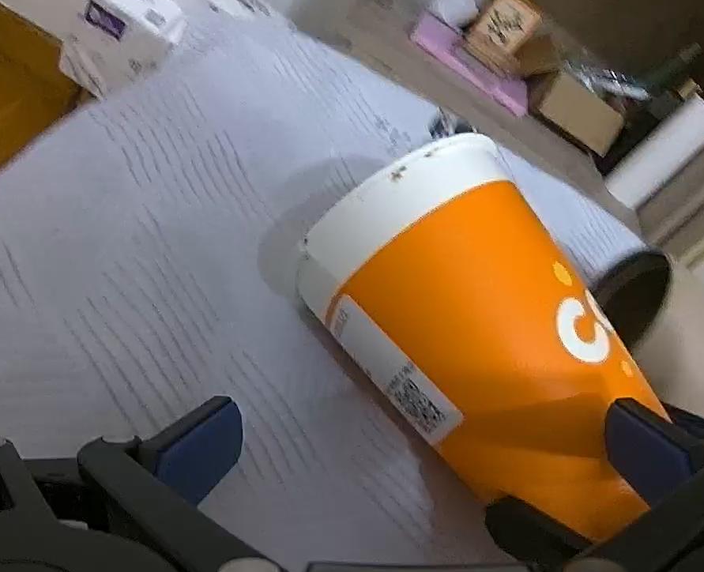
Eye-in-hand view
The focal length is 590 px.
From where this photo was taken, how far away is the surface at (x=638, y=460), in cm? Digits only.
12.0
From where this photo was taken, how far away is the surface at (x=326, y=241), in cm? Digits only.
17.3
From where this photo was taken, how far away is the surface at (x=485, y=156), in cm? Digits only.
17.4
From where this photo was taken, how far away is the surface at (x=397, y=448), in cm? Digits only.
20.1
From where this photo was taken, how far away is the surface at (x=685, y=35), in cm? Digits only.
74.6
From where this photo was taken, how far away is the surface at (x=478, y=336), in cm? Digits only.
15.7
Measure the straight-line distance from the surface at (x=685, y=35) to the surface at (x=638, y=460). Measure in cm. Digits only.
87.9
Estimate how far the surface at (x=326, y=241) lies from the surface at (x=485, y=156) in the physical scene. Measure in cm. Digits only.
5.5
